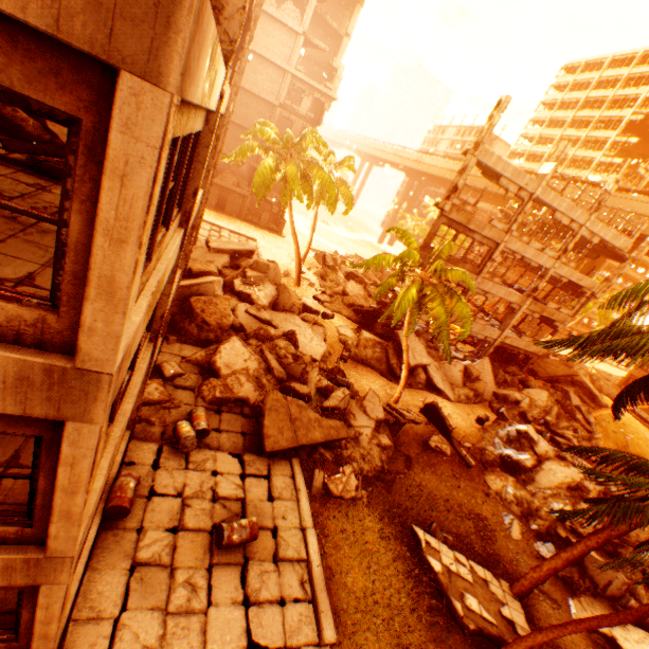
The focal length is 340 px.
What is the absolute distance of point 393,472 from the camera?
572 inches

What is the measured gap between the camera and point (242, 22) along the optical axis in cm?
580

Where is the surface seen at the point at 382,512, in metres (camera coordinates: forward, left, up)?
(12.45, -2.16, -6.98)

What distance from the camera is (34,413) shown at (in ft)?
10.2

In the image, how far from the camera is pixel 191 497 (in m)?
9.04

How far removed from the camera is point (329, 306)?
83.5 ft

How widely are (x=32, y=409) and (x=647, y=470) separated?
999 centimetres

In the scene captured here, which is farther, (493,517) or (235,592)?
(493,517)

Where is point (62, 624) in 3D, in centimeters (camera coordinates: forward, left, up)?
(540, 420, -482)

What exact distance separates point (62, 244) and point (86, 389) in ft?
4.31

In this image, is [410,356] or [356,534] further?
[410,356]

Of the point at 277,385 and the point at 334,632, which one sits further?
the point at 277,385

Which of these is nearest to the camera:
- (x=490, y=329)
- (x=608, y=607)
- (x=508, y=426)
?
(x=608, y=607)

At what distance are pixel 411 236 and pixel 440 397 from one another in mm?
10394

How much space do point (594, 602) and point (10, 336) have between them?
60.1 feet

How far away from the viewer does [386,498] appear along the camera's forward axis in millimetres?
13089

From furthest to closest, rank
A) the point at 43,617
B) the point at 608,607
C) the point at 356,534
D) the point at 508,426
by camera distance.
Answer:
the point at 508,426
the point at 608,607
the point at 356,534
the point at 43,617

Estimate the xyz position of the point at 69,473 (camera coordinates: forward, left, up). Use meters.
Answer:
(3.58, 2.70, -1.58)

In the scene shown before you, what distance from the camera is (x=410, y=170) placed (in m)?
75.5

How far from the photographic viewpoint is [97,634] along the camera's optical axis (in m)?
6.18

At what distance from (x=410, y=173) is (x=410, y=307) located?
228 feet

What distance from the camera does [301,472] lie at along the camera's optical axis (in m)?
11.2

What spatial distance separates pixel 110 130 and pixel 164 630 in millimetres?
8664
